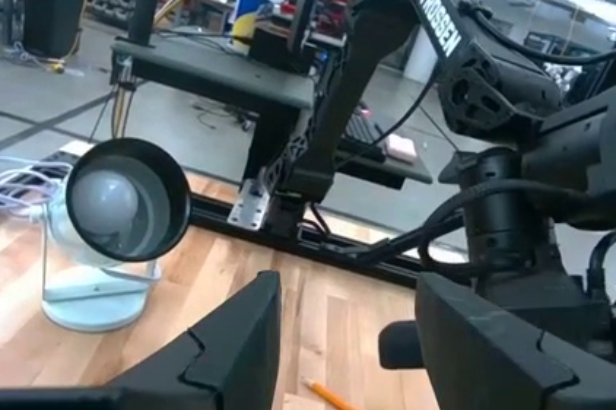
How far in the gripper's pointing direction does the thin orange pencil lie beyond the fingertips? Roughly is fine. -> 32 cm
